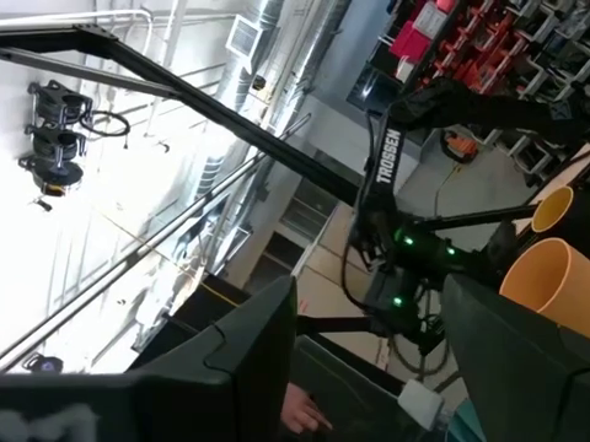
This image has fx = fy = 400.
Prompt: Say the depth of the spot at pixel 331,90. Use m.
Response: About 4.933 meters.

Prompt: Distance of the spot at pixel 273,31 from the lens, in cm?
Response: About 407.5 centimeters.

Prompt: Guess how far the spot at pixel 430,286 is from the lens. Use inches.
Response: About 21.3 inches.

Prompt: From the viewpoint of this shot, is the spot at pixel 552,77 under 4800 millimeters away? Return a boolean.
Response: True

